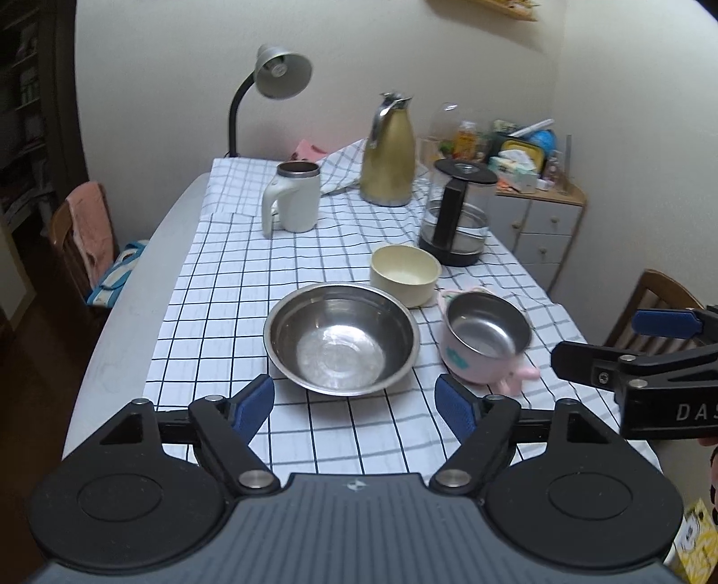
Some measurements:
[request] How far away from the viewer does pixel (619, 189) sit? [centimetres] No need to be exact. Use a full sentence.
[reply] From the lens, pixel (619, 189) is about 87 centimetres away.
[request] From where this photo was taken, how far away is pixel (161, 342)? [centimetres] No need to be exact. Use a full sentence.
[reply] Pixel (161, 342) appears at a camera distance of 43 centimetres.
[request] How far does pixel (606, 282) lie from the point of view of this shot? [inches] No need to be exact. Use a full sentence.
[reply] The z-distance from the camera to pixel (606, 282) is 40 inches.
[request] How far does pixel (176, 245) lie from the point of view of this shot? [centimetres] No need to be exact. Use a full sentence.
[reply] In this image, the depth of pixel (176, 245) is roughly 63 centimetres.
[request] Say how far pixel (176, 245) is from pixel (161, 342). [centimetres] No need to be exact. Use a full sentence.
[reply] The real-world distance between pixel (176, 245) and pixel (161, 342) is approximately 28 centimetres.
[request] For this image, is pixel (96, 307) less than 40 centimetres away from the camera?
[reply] no
